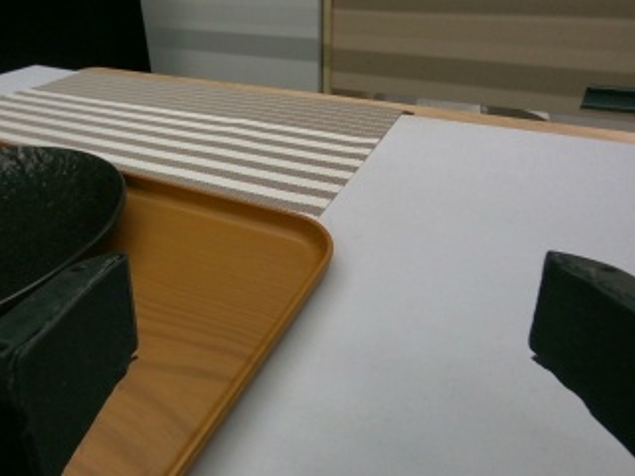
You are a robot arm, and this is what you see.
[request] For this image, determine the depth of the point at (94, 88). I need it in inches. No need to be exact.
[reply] Around 20 inches.
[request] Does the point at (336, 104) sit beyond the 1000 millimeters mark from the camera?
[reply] No
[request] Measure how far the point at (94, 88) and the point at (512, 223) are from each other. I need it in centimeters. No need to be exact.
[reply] My estimate is 50 centimeters.
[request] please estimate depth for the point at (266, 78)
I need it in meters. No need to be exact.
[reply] It's roughly 1.59 meters from the lens.
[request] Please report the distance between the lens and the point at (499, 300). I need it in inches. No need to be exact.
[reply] The depth is 8 inches.
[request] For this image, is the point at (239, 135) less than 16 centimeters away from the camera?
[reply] No
